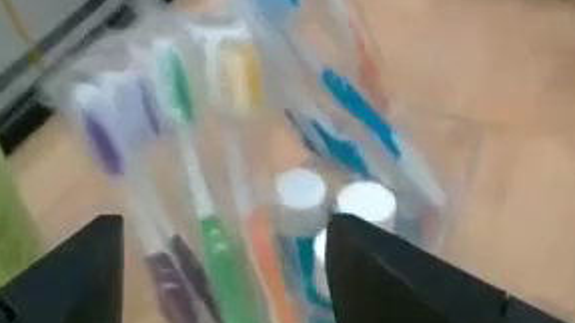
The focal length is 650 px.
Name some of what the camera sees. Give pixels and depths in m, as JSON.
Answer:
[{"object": "bag", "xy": [267, 175], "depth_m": 0.237}]

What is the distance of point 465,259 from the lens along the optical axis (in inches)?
14.15

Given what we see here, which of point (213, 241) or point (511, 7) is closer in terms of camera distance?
point (213, 241)

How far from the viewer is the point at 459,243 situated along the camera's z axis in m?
0.366

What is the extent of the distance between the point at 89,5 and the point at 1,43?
1.105ft

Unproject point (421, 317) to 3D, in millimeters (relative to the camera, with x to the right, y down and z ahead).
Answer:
(15, 18, 79)

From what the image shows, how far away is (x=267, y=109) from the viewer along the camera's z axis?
0.746 ft

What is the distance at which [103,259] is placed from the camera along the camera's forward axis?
0.085 meters

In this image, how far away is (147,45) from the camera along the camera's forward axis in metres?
0.208

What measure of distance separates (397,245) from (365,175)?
18.4 cm

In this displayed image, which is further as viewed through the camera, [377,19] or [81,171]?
[377,19]

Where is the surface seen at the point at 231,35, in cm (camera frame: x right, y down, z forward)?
(-1.8, -4.1, 20.7)

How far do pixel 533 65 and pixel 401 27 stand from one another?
0.312 feet

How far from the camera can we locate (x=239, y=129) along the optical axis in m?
0.219

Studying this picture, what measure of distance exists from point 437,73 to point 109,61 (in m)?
0.312

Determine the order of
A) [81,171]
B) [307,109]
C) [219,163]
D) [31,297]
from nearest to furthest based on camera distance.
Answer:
1. [31,297]
2. [219,163]
3. [307,109]
4. [81,171]

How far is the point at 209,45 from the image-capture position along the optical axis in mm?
207

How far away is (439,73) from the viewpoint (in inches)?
18.41
